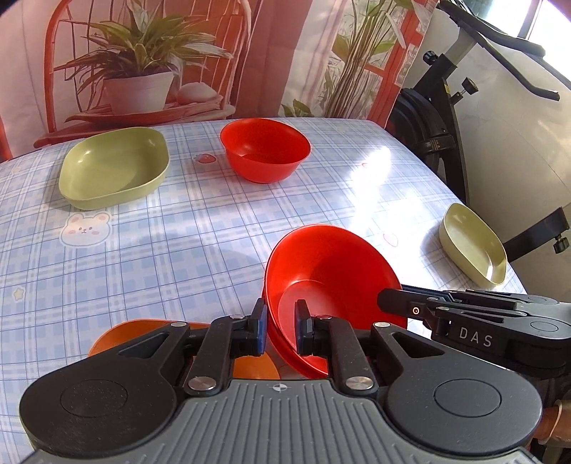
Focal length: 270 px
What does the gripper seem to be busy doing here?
Picking up or stacking bowls
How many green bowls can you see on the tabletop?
Two
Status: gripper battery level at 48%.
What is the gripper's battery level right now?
The gripper's battery level is 48%.
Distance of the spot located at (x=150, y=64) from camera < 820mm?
Yes
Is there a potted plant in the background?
Yes, a leafy plant in a pot is sitting on a chair behind the table.
